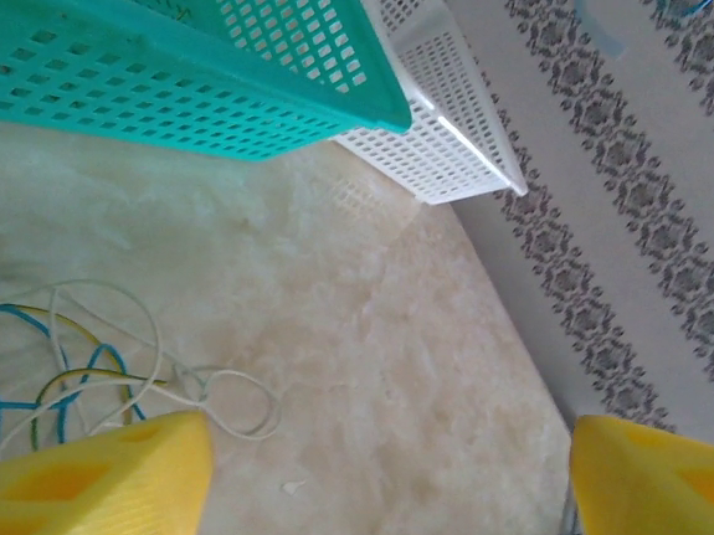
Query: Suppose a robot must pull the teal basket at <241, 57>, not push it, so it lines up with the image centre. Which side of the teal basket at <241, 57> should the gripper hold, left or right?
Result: right
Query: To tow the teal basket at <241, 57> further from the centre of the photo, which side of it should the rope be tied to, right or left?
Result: left
